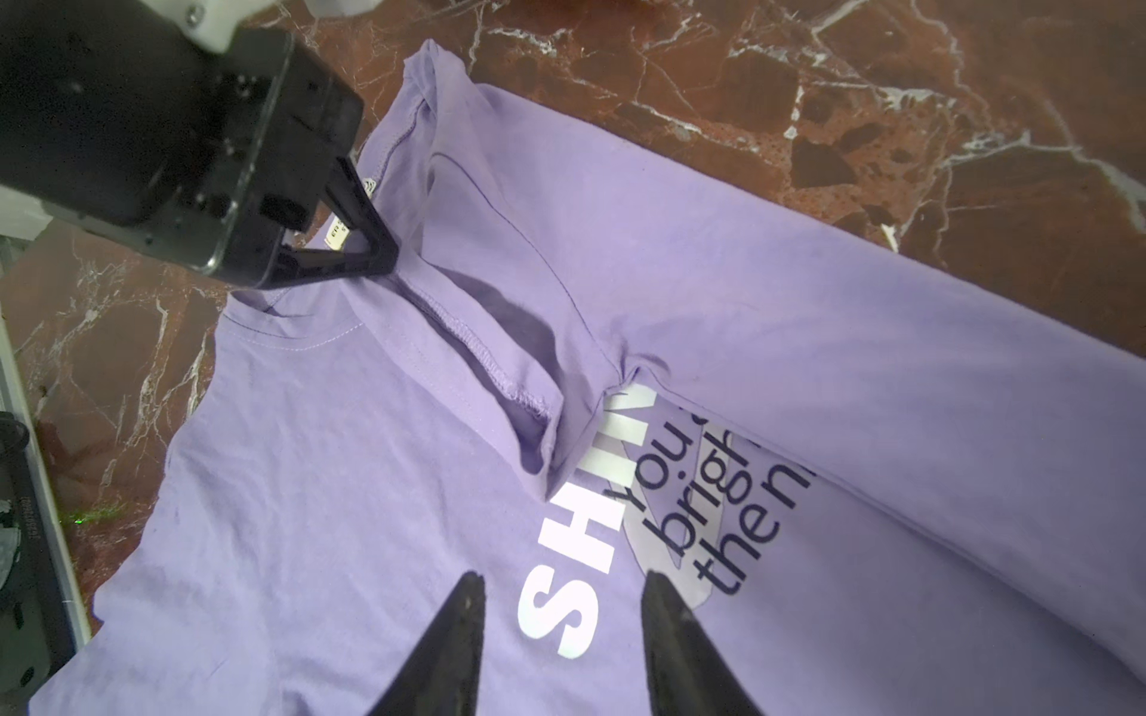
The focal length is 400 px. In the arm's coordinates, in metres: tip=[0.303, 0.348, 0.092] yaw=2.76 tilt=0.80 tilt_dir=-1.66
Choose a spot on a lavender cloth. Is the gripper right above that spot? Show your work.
Lavender cloth: pixel (913, 568)
Going straight down, the gripper lands at: (608, 546)
Offset right in the picture ≈ 0.107 m
Offset up in the picture ≈ -0.003 m
Picture right, in the arm's axes = (cos(yaw), sin(yaw)) = (cos(2.76), sin(2.76)) = (-0.928, 0.372)
Picture up, in the arm's axes = (-sin(yaw), cos(yaw)) = (-0.372, -0.928)
Move = offset right · picture right + offset up · picture up = 0.107 · (-0.928, 0.372) + (-0.003) · (-0.372, -0.928) = (-0.098, 0.043) m
New position = tip + move = (0.303, 0.348) + (-0.098, 0.043) = (0.205, 0.391) m
Distance to move = √((-0.098)² + 0.043²) = 0.107 m
Lined up (within 0.02 m)? 0.107 ≥ 0.02, so no
